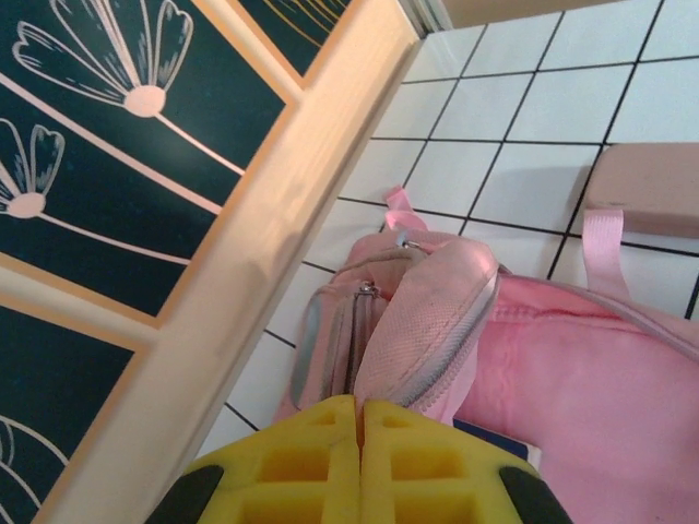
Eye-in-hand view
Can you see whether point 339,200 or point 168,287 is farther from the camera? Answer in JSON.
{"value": "point 339,200"}
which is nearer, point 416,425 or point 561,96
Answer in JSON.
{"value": "point 416,425"}
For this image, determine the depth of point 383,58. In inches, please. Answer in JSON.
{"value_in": 25.4}
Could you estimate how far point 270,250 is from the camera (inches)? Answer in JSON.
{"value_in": 22.7}
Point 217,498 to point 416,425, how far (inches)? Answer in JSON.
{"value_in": 1.4}
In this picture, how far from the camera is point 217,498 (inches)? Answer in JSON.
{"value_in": 2.2}
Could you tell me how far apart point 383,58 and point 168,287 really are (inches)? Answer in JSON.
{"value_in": 17.8}
